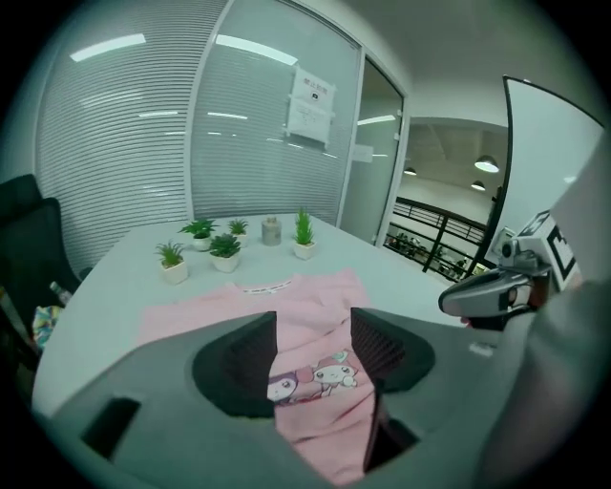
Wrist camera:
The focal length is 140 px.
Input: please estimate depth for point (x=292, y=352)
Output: 168 mm
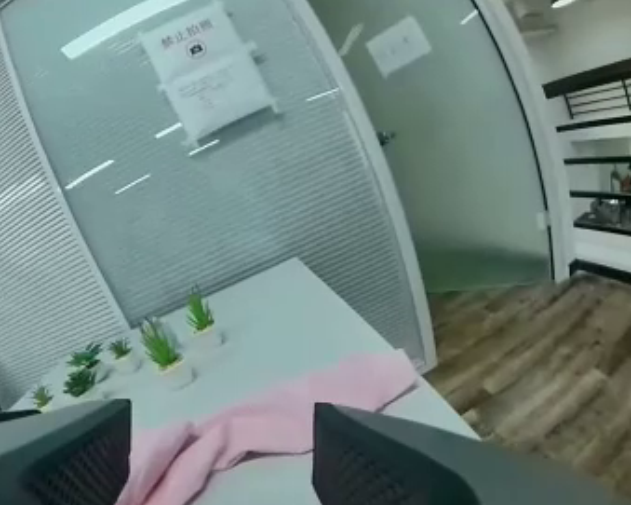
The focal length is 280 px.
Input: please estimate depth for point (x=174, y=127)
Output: 845 mm
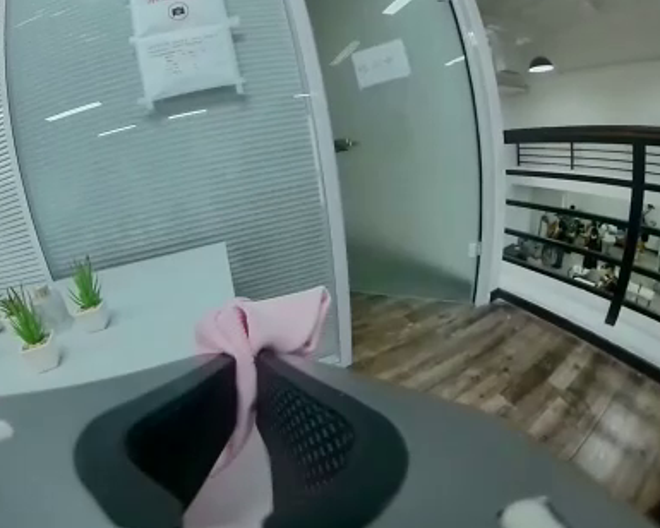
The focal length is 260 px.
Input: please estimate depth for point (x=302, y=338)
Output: 118 mm
